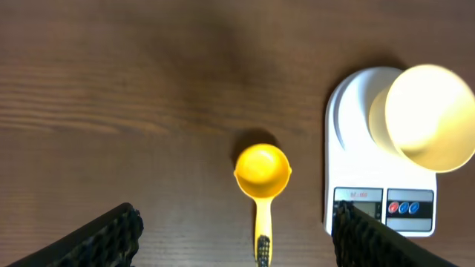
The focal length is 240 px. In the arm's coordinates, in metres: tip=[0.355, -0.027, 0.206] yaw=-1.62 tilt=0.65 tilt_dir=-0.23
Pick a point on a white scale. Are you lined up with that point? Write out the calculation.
White scale: at (349, 148)
Going straight down, the gripper lands at: (215, 190)
Gap right in the image: about 0.161 m
Gap up in the image: about 0.053 m
Image right, in the arm's axes = (cos(yaw), sin(yaw)) = (cos(-1.62), sin(-1.62)) = (-0.049, -0.999)
Image up, in the arm's axes = (-sin(yaw), cos(yaw)) = (0.999, -0.049)
Move = gap right * image right + gap up * image up = 0.161 * (-0.049, -0.999) + 0.053 * (0.999, -0.049) = (0.045, -0.163) m
Target = tip + move = (0.355, -0.027) + (0.045, -0.163) = (0.400, -0.190) m
Distance to move = sqrt(0.045^2 + (-0.163)^2) = 0.169 m
Lined up (within 0.02 m)? 0.169 >= 0.02, so no
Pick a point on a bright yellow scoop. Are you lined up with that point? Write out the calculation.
Bright yellow scoop: at (261, 170)
Going straight down, the gripper lands at: (215, 190)
Gap right in the image: about 0.057 m
Gap up in the image: about 0.025 m
Image right, in the arm's axes = (cos(yaw), sin(yaw)) = (cos(-1.62), sin(-1.62)) = (-0.049, -0.999)
Image up, in the arm's axes = (-sin(yaw), cos(yaw)) = (0.999, -0.049)
Move = gap right * image right + gap up * image up = 0.057 * (-0.049, -0.999) + 0.025 * (0.999, -0.049) = (0.022, -0.058) m
Target = tip + move = (0.355, -0.027) + (0.022, -0.058) = (0.377, -0.085) m
Distance to move = sqrt(0.022^2 + (-0.058)^2) = 0.062 m
Lined up (within 0.02 m)? 0.062 >= 0.02, so no
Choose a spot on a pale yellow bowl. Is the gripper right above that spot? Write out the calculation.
Pale yellow bowl: at (430, 115)
Going straight down, the gripper lands at: (215, 190)
Gap right in the image: about 0.255 m
Gap up in the image: about 0.094 m
Image right, in the arm's axes = (cos(yaw), sin(yaw)) = (cos(-1.62), sin(-1.62)) = (-0.049, -0.999)
Image up, in the arm's axes = (-sin(yaw), cos(yaw)) = (0.999, -0.049)
Move = gap right * image right + gap up * image up = 0.255 * (-0.049, -0.999) + 0.094 * (0.999, -0.049) = (0.081, -0.259) m
Target = tip + move = (0.355, -0.027) + (0.081, -0.259) = (0.436, -0.286) m
Distance to move = sqrt(0.081^2 + (-0.259)^2) = 0.271 m
Lined up (within 0.02 m)? 0.271 >= 0.02, so no
